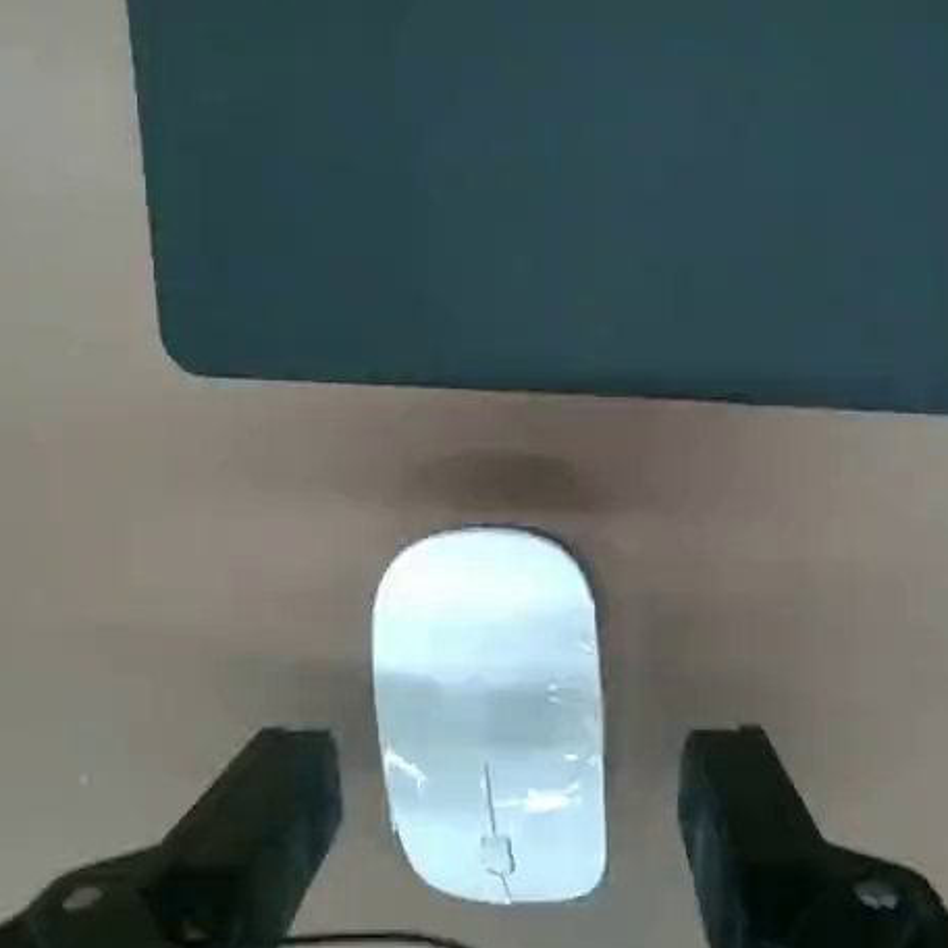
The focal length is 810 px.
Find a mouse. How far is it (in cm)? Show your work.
Position in the image: (485, 612)
Endpoints: (378, 722), (602, 709)
Apparent size = √((602 - 378)² + (722 - 709)²) = 224 px
True size ≈ 5.8 cm
Distance from the camera = focal length × true size / apparent size = 810 × 5.8 / 224 = 21.0 cm
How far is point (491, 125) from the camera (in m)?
0.182
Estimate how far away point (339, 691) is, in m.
0.227
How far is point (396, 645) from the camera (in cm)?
20.1
